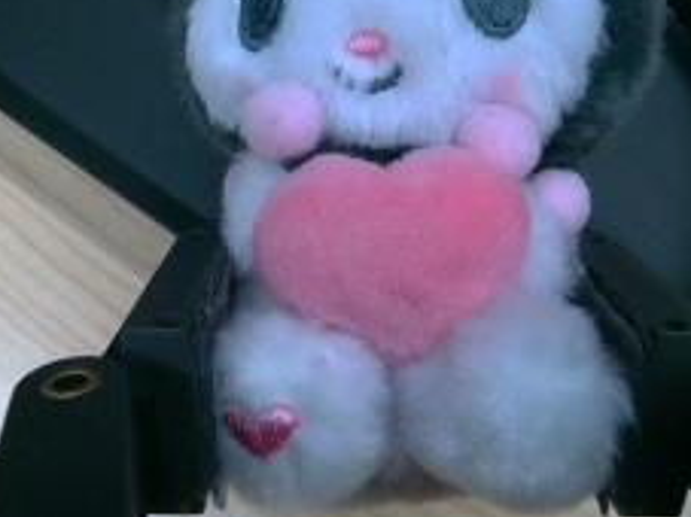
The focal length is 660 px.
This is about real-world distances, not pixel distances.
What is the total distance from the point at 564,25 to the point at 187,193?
0.142 meters

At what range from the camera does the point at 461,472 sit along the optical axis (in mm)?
63

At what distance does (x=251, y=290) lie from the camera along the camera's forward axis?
7.9 cm

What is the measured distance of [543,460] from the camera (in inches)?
2.40

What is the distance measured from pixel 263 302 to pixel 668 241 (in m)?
0.162

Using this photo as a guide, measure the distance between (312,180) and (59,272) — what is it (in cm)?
14.4

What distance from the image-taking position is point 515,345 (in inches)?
2.51

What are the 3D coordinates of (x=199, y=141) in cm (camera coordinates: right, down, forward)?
(-4.4, -3.5, 19.7)

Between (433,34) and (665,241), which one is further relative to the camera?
(665,241)

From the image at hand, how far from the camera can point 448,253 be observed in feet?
0.211

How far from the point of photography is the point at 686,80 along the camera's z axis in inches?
8.10

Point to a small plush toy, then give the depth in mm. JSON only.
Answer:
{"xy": [394, 187], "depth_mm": 67}

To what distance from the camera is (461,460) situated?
0.206ft

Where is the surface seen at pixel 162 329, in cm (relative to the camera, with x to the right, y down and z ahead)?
(-1.9, 0.8, 7.0)

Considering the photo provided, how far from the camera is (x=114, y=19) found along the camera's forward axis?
8.00 inches

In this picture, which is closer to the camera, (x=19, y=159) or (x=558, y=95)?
(x=558, y=95)

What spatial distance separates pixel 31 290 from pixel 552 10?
0.166 m
